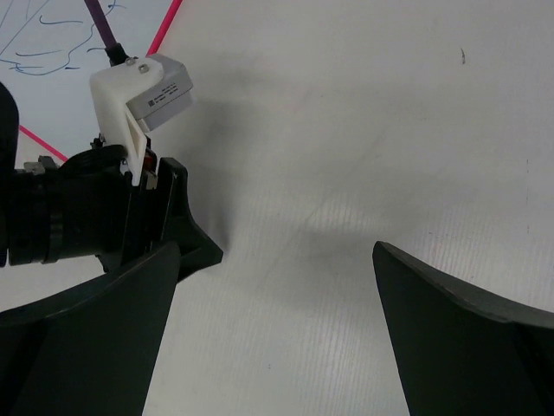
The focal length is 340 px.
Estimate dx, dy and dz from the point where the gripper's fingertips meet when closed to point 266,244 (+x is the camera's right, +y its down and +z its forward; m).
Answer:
(-0.009, 0.012, 0.160)

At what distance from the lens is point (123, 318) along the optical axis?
0.099m

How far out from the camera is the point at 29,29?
414 millimetres

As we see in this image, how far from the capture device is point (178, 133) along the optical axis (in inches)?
13.59

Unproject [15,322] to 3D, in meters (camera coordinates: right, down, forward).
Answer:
(-0.050, 0.021, 0.063)

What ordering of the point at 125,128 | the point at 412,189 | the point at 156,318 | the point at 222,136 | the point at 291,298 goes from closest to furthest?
the point at 156,318
the point at 125,128
the point at 412,189
the point at 291,298
the point at 222,136

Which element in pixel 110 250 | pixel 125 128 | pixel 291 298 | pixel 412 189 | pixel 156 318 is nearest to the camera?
pixel 156 318

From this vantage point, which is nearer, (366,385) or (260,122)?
(366,385)

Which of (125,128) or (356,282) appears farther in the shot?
(356,282)

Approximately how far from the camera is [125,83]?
0.604 ft

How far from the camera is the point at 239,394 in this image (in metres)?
0.311

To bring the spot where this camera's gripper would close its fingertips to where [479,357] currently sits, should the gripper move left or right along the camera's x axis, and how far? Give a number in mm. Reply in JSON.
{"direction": "right", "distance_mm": 45}

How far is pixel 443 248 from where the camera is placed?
0.874 feet

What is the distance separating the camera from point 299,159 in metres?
0.305

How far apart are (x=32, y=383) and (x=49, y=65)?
0.457 m

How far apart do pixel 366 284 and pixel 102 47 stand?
0.380 metres

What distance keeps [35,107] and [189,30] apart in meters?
0.219

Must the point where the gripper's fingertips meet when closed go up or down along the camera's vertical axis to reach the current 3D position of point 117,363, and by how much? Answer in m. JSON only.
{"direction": "down", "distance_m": 0.026}

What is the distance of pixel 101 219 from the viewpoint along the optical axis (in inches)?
8.07

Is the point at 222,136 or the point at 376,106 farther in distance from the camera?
the point at 222,136

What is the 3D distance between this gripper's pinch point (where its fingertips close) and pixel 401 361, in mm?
65

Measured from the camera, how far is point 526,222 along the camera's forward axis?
25.0 cm

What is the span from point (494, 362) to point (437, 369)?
28mm

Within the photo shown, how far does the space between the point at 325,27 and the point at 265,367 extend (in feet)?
1.028

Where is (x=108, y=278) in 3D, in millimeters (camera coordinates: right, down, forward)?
(-51, 20, 101)

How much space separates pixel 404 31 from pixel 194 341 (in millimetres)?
340

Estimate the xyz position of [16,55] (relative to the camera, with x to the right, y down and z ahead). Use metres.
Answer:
(-0.328, -0.197, 0.420)
